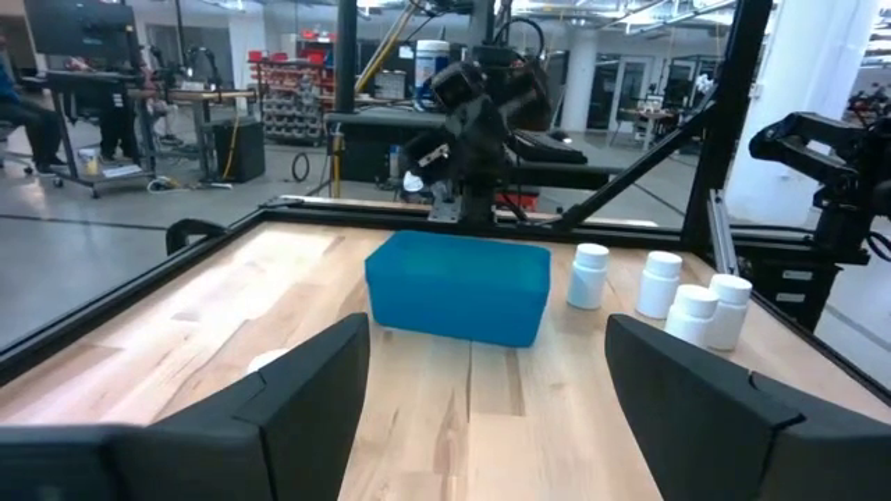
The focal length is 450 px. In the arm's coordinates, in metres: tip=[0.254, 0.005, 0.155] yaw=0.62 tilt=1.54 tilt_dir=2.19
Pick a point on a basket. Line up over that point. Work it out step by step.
Basket: pixel (458, 284)
Going straight down, the gripper lands: below the picture
Error right in the picture: about 0.007 m
Error up in the picture: about 0.312 m
Picture right, in the arm's axes = (cos(yaw), sin(yaw)) = (cos(0.62), sin(0.62)) = (0.814, 0.581)
Picture up, in the arm's axes = (-sin(yaw), cos(yaw)) = (-0.581, 0.814)
Move = error right * picture right + error up * picture up = 0.007 * (0.814, 0.581) + 0.312 * (-0.581, 0.814) = (-0.176, 0.258) m
Goal = tip + move = (0.254, 0.005) + (-0.176, 0.258) = (0.078, 0.263) m
Distance to move = sqrt((-0.176)^2 + 0.258^2) = 0.312 m
Lined up before the move (within 0.02 m)? 0.312 >= 0.02, so no
